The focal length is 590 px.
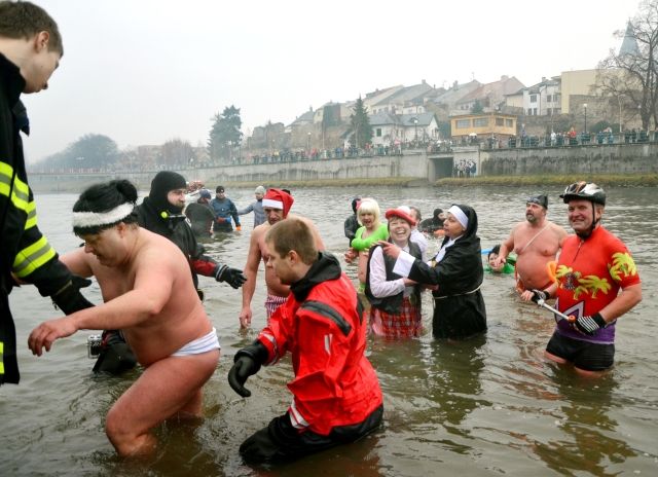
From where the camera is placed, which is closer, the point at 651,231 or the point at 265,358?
the point at 265,358

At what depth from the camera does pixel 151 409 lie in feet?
12.3

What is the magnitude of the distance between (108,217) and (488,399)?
3592 mm

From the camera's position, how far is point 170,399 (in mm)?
3842

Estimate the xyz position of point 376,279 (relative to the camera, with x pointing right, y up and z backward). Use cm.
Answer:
(51, -43, -627)

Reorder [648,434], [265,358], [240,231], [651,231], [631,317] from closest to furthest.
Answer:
[265,358]
[648,434]
[631,317]
[651,231]
[240,231]

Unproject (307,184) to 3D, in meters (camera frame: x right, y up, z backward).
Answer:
(-2.35, 6.01, -65.88)

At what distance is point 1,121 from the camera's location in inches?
102

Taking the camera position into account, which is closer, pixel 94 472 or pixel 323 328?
pixel 323 328

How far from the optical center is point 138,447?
3.82 metres

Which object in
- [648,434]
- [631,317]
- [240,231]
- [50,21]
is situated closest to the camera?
[50,21]

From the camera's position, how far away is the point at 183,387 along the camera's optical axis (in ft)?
12.8

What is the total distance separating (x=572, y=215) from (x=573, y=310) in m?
0.86

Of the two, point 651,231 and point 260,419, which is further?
point 651,231

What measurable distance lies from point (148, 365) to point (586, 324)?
11.6 ft

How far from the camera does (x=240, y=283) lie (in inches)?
205

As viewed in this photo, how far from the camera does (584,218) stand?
5.14 meters

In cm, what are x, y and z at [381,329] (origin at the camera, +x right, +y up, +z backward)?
(61, -104, -677)

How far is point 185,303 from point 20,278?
3.64 feet

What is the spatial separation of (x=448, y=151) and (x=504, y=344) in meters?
49.9

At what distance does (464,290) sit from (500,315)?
8.57ft

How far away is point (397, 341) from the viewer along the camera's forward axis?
22.2 feet

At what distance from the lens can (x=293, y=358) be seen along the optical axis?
379 centimetres
